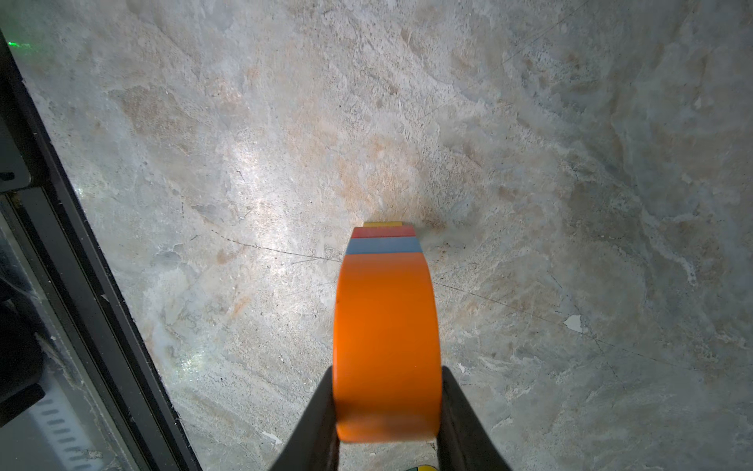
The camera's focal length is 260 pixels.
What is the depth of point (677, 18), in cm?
18.9
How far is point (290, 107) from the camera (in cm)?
19.7
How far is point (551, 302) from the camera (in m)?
0.242
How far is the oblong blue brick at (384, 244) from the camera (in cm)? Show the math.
Real span ≈ 3.1 cm
Endpoints: (347, 246), (419, 244)
Span in pixels = √((419 − 347)² + (246 − 244)²) = 72 px
Depth = focal length × real span / span in pixels = 260 × 3.1 / 72 = 11.2 cm
